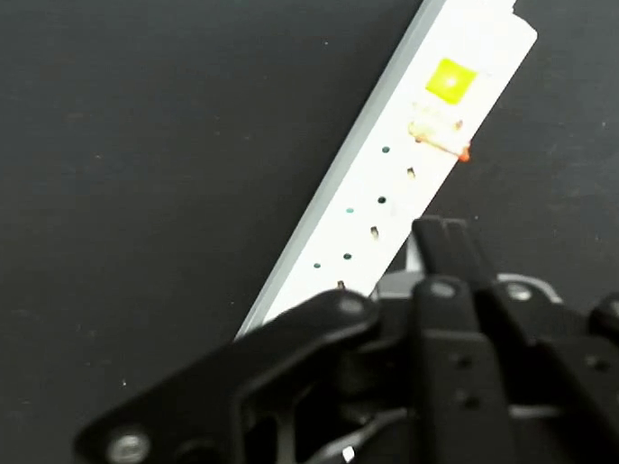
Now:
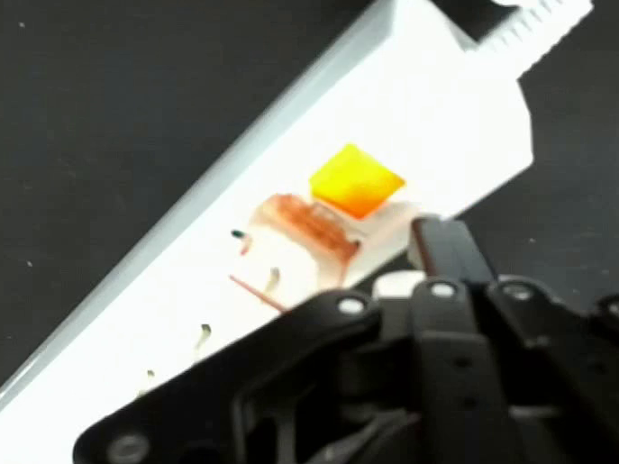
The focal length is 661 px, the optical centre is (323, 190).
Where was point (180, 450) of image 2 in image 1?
on the gripper
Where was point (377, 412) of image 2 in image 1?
on the gripper
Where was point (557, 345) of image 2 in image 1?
on the gripper
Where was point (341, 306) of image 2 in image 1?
on the gripper
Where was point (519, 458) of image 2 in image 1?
on the gripper
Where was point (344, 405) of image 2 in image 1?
on the gripper
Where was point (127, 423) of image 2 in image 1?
on the gripper
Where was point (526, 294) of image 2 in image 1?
on the gripper
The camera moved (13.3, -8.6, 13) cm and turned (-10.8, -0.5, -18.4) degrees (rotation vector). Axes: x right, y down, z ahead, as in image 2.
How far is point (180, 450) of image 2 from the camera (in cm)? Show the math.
In image 1: it moves with the camera, so can't triangulate
Depth ~ 8.6 cm
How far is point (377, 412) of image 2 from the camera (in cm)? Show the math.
In image 1: it moves with the camera, so can't triangulate
Depth ~ 12.5 cm
